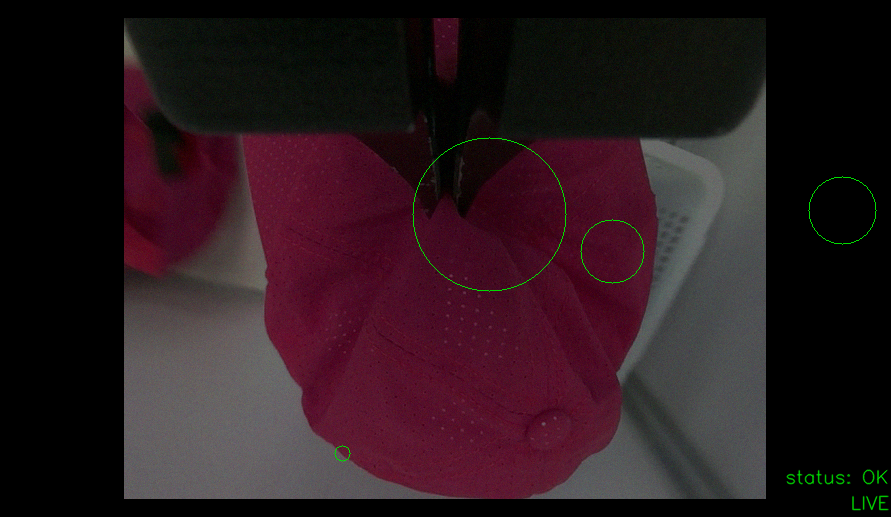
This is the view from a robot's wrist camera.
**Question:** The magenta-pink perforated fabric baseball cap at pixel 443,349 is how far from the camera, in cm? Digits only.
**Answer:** 11.8

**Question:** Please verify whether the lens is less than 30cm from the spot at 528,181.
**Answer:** Yes.

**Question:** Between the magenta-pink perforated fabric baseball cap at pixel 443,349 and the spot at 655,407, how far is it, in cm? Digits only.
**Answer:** 39.2

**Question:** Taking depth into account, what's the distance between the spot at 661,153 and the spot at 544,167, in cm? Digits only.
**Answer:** 27.8

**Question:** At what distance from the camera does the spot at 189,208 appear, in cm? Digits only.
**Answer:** 37.5

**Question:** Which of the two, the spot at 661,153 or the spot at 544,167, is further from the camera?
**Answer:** spot at 661,153

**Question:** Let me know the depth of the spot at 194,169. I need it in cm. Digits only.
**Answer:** 36.7

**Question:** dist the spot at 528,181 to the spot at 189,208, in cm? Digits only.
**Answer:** 35.6

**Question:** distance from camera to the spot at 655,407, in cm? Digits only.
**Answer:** 42.3

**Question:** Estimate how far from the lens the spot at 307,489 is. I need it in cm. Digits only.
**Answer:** 27.4

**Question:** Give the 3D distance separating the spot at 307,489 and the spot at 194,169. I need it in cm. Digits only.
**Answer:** 28.3

